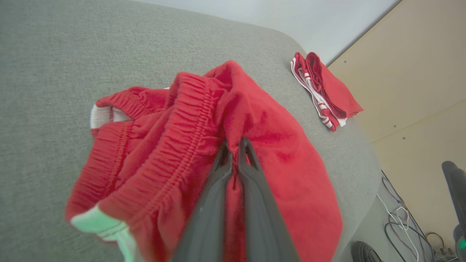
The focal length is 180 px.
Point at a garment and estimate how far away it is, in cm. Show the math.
Position in the image: (337, 106)
Opposite edges: (296, 53), (345, 120)
Span in the image = √((345 - 296)² + (120 - 53)²) = 83 px
Real span ≈ 16.8 cm
Depth = focal length × real span / span in the image = 180 × 16.8 / 83 = 36.4 cm
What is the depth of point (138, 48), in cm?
20.3
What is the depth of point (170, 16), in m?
0.276
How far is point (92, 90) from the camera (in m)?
0.152
